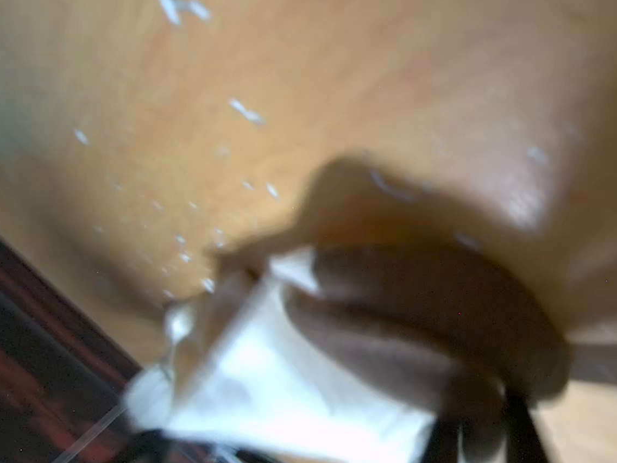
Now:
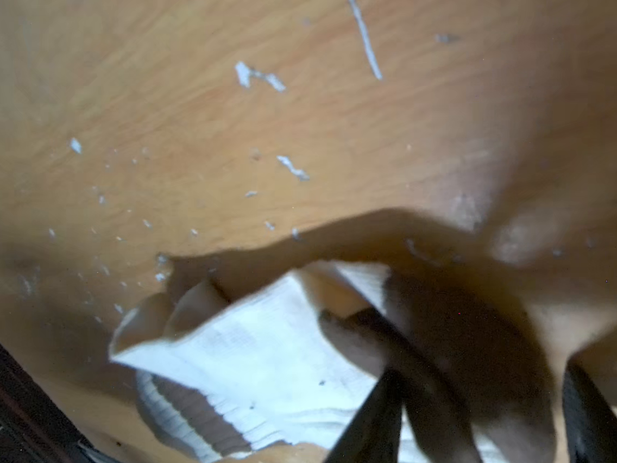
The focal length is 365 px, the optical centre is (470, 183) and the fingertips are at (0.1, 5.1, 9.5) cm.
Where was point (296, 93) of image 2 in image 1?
[220, 16]
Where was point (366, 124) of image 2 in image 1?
[294, 34]
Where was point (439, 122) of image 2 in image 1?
[365, 6]
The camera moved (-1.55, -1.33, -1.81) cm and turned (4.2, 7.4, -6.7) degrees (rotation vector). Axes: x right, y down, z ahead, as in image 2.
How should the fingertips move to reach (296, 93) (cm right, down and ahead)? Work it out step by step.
In image 1: (220, 16)
Lens distortion: small
Corrected for the turn = (220, 16) rotated by (-4.2, -7.4, 6.7) degrees = (177, 0)
Shift in x = 177 - 296 = -119 px
Pixels from centre = 177 - 470 = -293 px
Depth = (focal length * move right - pixels from centre * move ahead) / shift = (365 * (-1.55) - (-293) * (-1.81)) / (-119) = (-565.75 - 530.33) / (-119) = -1096.08 / (-119) = 9.2 cm
Right of the camera ~ -4.4 cm
Down from the camera ~ -2.1 cm
From the fingertips = (right, down, depth) - fingertips = (-4.4, -2.1, 9.2) - (0.1, 5.1, 9.5) = (-4.5, -7.2, -0.3) cm
Would the fingertips close on that exact spot? no
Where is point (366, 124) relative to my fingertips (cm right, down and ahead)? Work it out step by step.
In image 1: (294, 34)
Lens distortion: small
Corrected for the turn = (294, 34) rotated by (-4.2, -7.4, 6.7) degrees = (257, 32)
Shift in x = 257 - 366 = -109 px
Pixels from centre = 257 - 470 = -213 px
Depth = (focal length * move right - pixels from centre * move ahead) / shift = (365 * (-1.55) - (-213) * (-1.81)) / (-109) = (-565.75 - 385.53) / (-109) = -951.28 / (-109) = 8.7 cm
Right of the camera = (x - centre x) * depth / focal length = (366 - 470) * 8.7 / 365 = -2.5 cm
Down from the camera = (y - centre y) * depth / focal length = (124 - 183) * 8.7 / 365 = -1.4 cm
From the fingertips = (right, down, depth) - fingertips = (-2.5, -1.4, 8.7) - (0.1, 5.1, 9.5) = (-2.6, -6.5, -0.8) cm
Would the fingertips close on that exact spot? no
